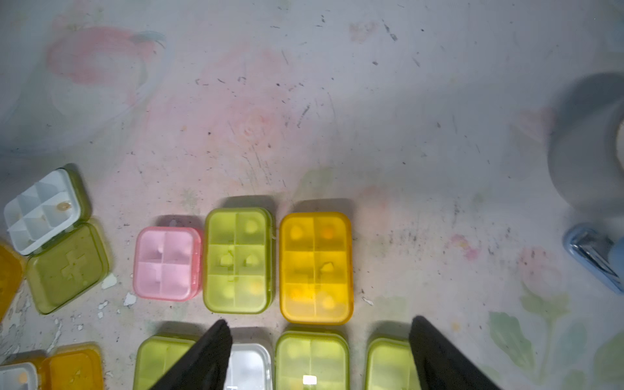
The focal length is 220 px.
Prompt: distance from camera to the surface at (112, 210) in millimetres? Roughly is fine. Answer in JSON.
Response: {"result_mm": 268}

Prompt: Which of the surface at (229, 251) and the surface at (180, 76) is at the greater distance from the camera? Answer in JSON.
Response: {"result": "surface at (180, 76)"}

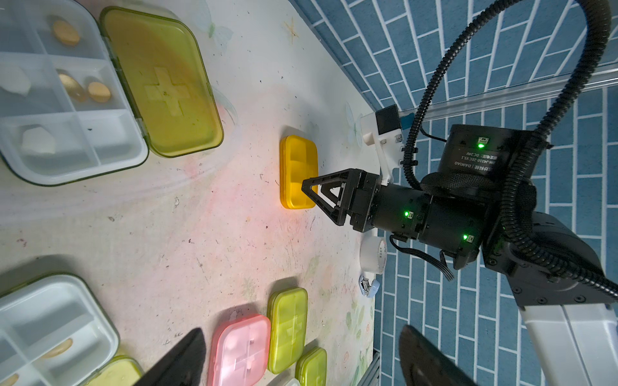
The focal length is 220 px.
Prompt: distance from camera to the surface at (341, 112) in millimetres? Roughly is fine. Answer in JSON.
Response: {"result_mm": 454}

Prompt: Which of the surface at (336, 273) and the surface at (103, 293) is at the greater distance from the camera? Answer in JSON.
Response: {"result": "surface at (336, 273)"}

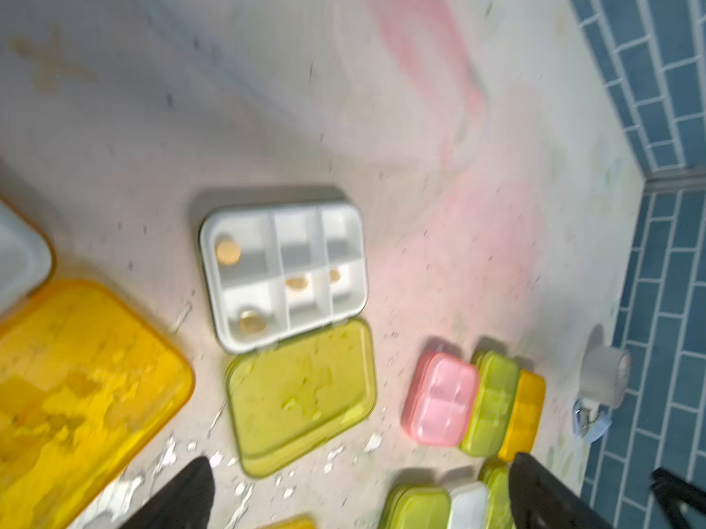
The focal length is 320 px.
Prompt: distance from camera to the surface at (187, 346) in millimetres? Roughly is fine. Answer in JSON.
Response: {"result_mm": 163}

Prompt: Which of the surface at (490, 11) and the surface at (689, 51) is at the greater distance from the camera? Answer in JSON.
Response: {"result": "surface at (689, 51)"}

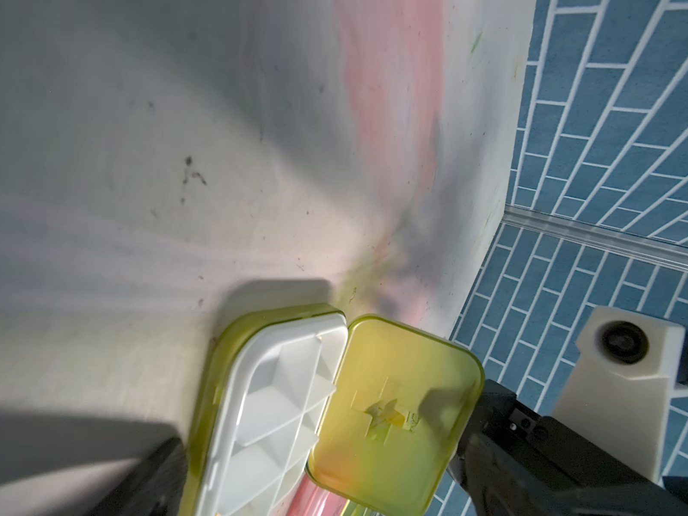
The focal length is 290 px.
Prompt: distance from camera to the surface at (629, 406) in millimetres? Roughly is fine. Answer in JSON.
Response: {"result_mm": 136}

Prompt: Which of the surface at (365, 139) and the surface at (271, 343) is at the greater distance from the camera? Answer in JSON.
Response: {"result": "surface at (365, 139)"}

